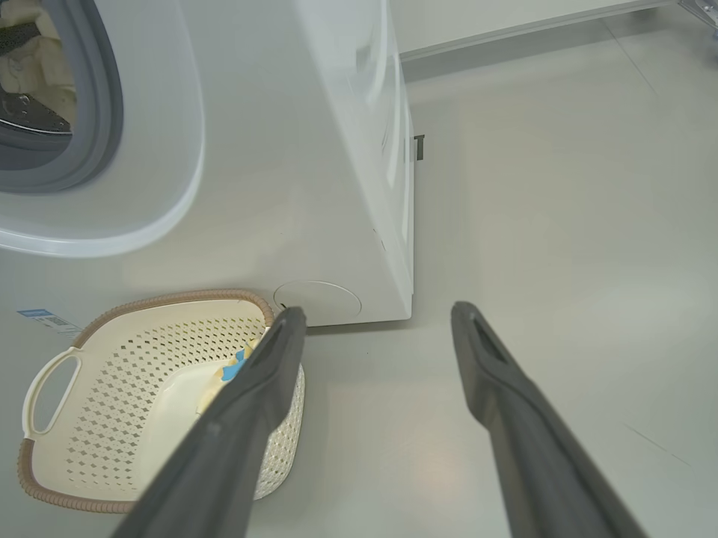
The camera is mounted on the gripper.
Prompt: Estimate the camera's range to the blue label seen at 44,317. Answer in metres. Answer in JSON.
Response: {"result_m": 0.572}

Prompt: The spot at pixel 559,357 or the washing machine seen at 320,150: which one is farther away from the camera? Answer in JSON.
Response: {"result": "spot at pixel 559,357"}

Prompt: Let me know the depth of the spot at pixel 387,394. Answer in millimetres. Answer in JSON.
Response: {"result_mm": 456}

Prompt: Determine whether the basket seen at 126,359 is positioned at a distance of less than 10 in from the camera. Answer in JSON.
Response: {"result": false}

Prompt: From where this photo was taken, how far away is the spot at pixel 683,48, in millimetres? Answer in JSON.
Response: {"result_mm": 669}

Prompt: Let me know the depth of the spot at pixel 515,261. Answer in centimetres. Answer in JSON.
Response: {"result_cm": 51.1}

